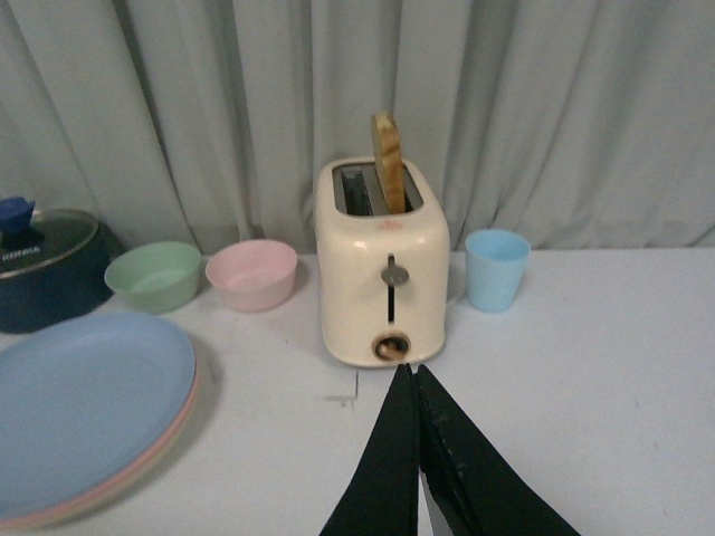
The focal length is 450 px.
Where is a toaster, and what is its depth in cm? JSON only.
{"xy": [383, 261], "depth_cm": 40.8}
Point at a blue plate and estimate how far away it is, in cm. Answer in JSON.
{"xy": [95, 385], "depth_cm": 46.5}
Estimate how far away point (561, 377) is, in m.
0.479
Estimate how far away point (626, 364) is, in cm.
49.3
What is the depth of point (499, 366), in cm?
49.3
